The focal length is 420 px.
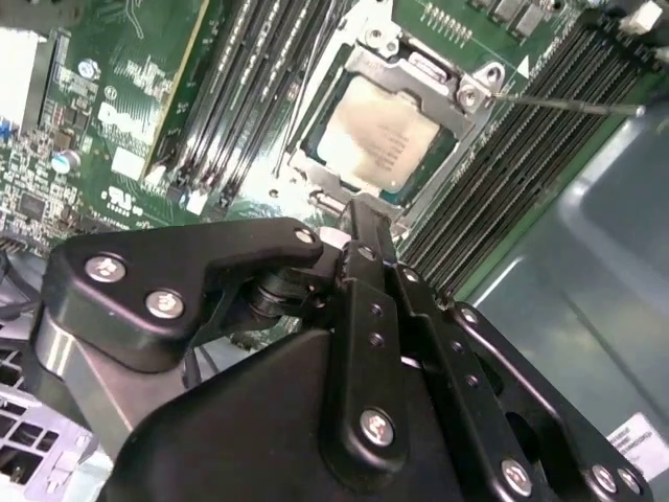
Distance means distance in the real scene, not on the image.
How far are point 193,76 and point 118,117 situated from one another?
0.163ft

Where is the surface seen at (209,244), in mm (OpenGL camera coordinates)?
(-28, 1, -94)

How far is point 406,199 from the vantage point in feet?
0.651

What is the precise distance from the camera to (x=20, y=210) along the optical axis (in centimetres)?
20.8

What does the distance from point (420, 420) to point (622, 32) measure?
16.8cm

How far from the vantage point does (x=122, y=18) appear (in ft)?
0.547

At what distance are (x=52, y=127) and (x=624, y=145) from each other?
26.0cm

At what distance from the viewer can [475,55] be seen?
0.173 meters

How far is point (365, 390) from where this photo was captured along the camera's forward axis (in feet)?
0.234

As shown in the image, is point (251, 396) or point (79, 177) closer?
point (251, 396)

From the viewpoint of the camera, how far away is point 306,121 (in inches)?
7.20

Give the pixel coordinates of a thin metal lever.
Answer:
(570, 105)

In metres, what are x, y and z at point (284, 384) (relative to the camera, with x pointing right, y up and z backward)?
(-0.009, -0.024, -0.074)

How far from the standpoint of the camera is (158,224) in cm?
21.2

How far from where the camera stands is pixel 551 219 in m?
0.201

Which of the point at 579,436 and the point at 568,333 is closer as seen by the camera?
the point at 579,436

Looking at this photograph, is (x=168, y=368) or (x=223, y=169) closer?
(x=168, y=368)

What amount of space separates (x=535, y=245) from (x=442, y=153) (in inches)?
2.63

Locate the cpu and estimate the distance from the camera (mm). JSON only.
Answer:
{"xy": [376, 142], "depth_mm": 183}
